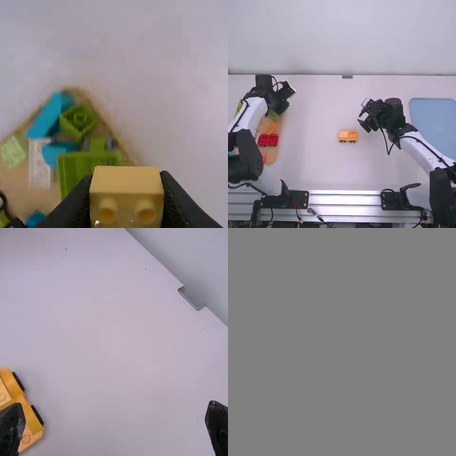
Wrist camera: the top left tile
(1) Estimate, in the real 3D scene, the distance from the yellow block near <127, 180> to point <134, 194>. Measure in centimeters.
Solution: 0.8 cm
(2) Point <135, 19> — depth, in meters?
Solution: 0.211 m
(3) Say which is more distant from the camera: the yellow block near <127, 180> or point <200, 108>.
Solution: point <200, 108>
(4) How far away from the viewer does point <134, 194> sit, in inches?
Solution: 3.0 in
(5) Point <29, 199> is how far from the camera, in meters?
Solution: 0.271 m
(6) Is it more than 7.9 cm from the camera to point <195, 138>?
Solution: yes
